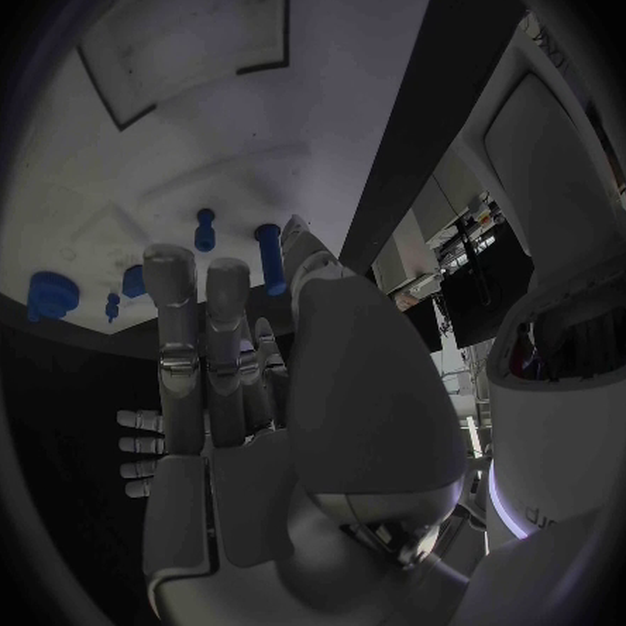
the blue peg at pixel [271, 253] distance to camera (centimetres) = 13.2
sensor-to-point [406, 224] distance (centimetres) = 135.7
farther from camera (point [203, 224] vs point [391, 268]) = point [391, 268]
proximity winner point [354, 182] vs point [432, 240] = point [354, 182]
